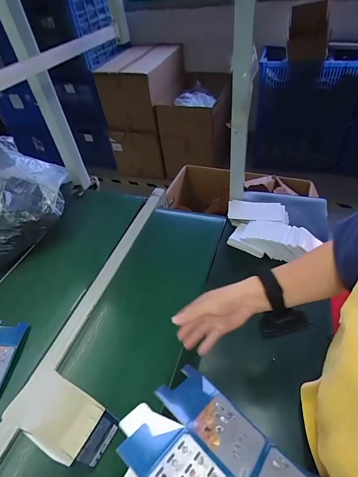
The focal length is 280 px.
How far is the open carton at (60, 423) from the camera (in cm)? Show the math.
Edge pixels: (22, 390), (87, 442)
True span ≈ 15.1 cm
Span in pixels = √((87 - 22)² + (442 - 390)²) = 83 px
Distance from the camera = focal length × true span / span in pixels = 280 × 15.1 / 83 = 50.9 cm
